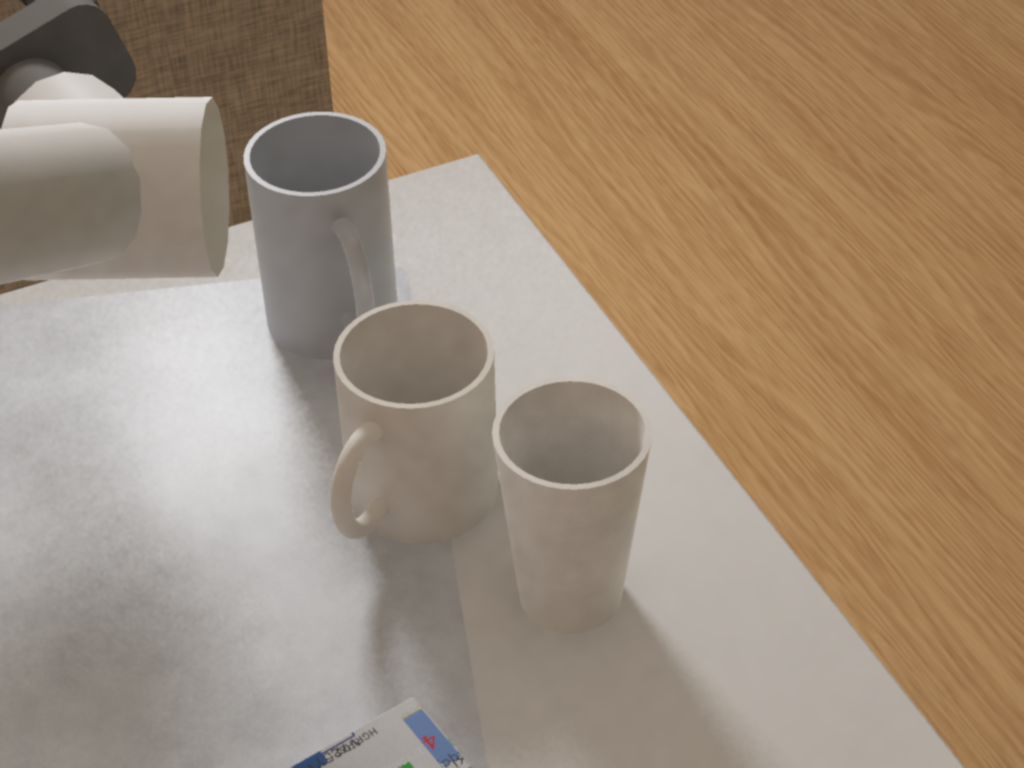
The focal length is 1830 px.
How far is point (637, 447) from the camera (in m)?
0.84
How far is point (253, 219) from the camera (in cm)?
98.4
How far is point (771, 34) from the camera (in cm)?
236.2
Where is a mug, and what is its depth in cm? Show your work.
Location: (320, 229)
Opposite edges: (256, 244), (391, 225)
Size in pixels = sqrt((391 - 256)**2 + (244 - 225)**2) = 136 px
Actual size ~ 7.3 cm
Depth = focal length * actual size / size in pixels = 1830 * 7.3 / 136 = 98.2 cm
